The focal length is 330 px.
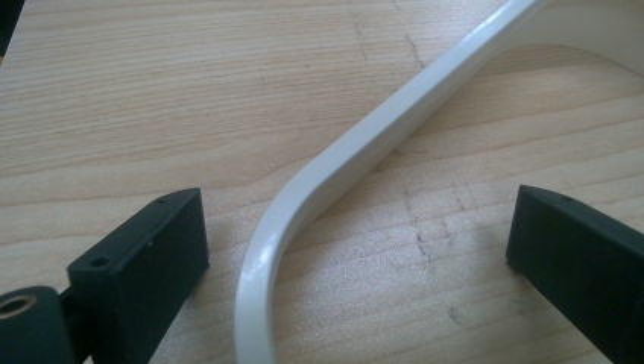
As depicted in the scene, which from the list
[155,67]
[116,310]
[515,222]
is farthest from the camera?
[155,67]

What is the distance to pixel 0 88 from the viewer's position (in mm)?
128

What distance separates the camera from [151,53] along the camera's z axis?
136 millimetres

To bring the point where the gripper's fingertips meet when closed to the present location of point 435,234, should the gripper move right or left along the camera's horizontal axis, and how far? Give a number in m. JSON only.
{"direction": "right", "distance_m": 0.025}

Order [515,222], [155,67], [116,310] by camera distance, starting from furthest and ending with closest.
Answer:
[155,67] > [515,222] > [116,310]

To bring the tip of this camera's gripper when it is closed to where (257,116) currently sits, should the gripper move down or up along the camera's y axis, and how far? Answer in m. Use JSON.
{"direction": "up", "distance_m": 0.032}

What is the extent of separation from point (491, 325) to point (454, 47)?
0.261 ft

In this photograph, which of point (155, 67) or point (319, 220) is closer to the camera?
point (319, 220)

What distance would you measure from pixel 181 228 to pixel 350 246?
49 millimetres

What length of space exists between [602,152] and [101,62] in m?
0.19

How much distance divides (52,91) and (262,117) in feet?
0.28

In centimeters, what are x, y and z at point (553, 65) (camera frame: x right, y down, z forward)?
(9.5, -4.8, 13.4)

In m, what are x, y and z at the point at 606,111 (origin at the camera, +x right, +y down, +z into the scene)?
(0.107, -0.027, 0.123)

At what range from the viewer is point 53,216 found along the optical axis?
0.343ft

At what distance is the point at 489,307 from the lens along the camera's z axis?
0.303ft

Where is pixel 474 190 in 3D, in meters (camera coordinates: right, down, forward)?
(0.050, 0.003, 0.109)

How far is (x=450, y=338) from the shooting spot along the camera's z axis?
8.9cm

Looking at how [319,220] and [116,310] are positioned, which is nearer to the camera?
[116,310]

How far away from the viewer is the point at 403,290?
9.4 centimetres

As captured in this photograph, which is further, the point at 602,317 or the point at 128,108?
the point at 128,108

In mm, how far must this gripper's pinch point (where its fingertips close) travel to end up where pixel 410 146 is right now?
30

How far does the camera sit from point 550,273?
75 mm

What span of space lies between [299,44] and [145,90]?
6.5 centimetres

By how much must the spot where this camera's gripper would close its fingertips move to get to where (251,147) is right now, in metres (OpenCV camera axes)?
(-0.035, -0.020, 0.003)

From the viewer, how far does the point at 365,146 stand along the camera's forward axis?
3.33 inches

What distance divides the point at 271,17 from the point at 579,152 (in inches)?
5.27

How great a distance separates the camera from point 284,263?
9.8 cm
